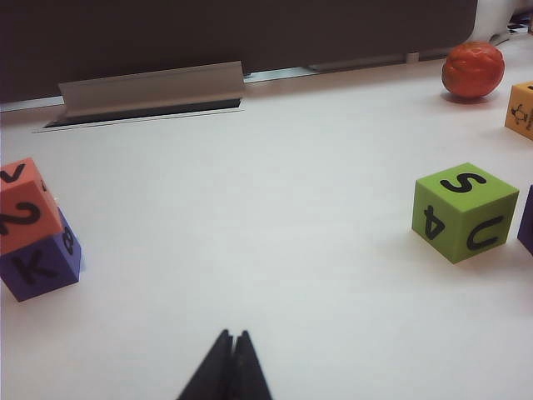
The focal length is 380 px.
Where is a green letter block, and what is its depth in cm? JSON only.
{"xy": [463, 212], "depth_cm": 26.3}
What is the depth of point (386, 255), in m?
0.307
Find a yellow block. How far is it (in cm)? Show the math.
Position in the image: (520, 109)
Edge pixels: (518, 83), (518, 133)
Span in pixels = 133 - 83 = 50 px
Actual span ≈ 5.6 cm
Distance from the camera = focal length · actual span / span in pixels = 380 · 5.6 / 50 = 42.6 cm
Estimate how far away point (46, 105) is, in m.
0.835
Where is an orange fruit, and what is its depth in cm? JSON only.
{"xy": [472, 69], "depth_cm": 49.6}
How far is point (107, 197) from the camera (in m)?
0.450
